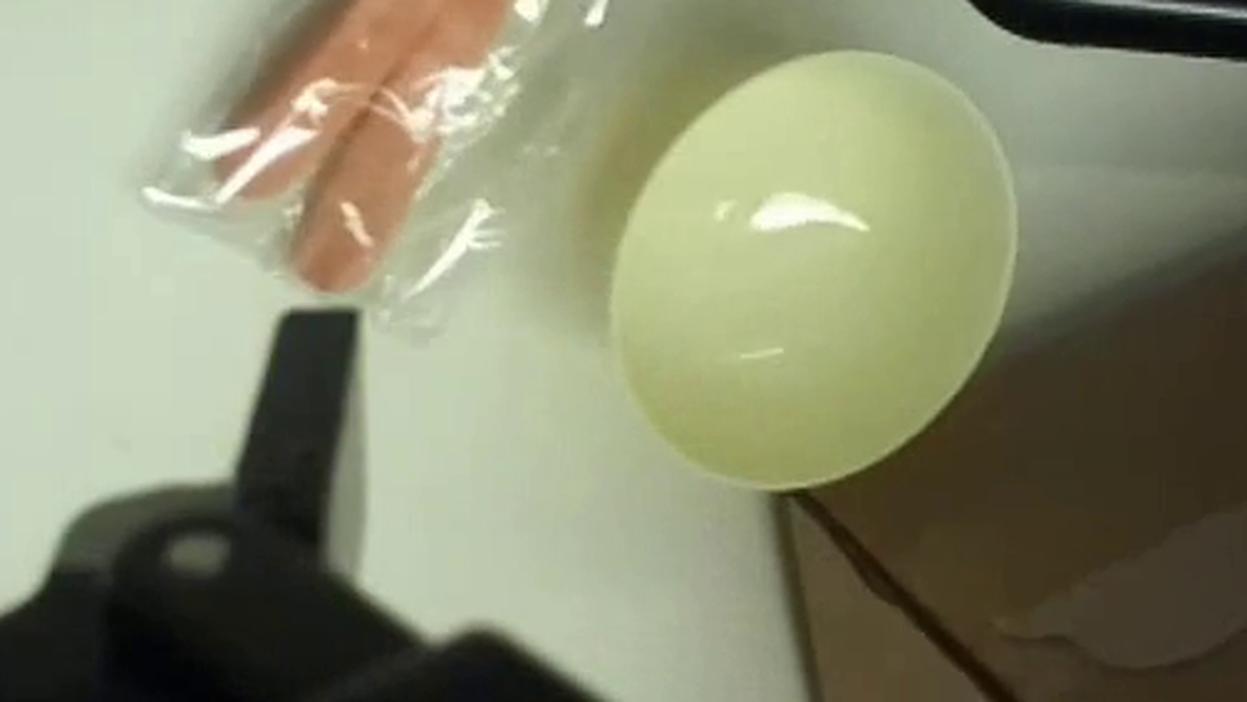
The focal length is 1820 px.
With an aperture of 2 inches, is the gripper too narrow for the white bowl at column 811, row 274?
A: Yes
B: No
A
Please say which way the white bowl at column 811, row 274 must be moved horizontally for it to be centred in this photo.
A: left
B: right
A
